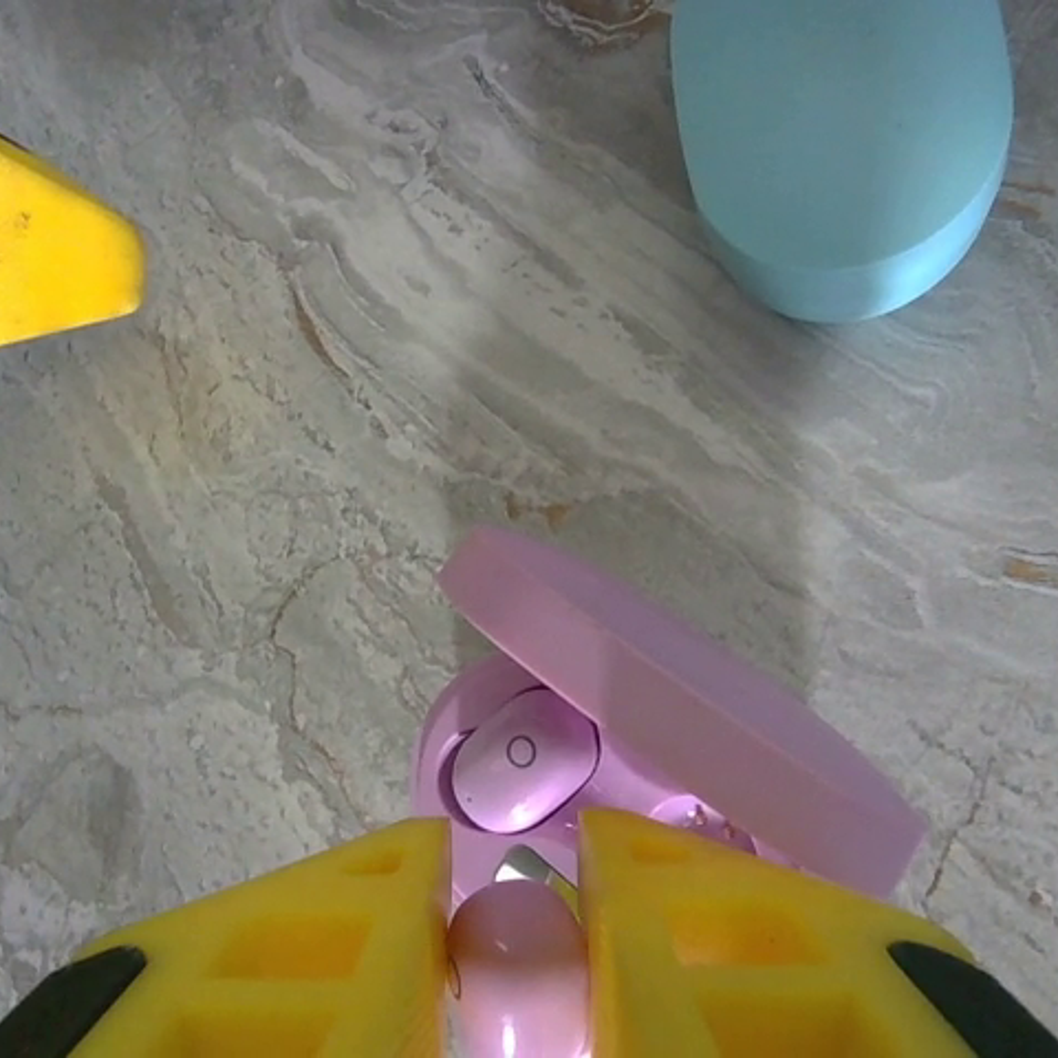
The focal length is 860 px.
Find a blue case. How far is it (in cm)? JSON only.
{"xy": [847, 144], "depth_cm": 10.7}
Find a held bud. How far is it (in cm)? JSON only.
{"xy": [512, 970], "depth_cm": 8.1}
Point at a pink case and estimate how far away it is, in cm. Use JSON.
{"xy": [682, 728], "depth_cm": 8.2}
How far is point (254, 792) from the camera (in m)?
0.16
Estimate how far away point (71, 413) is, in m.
0.19
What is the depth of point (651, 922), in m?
0.07
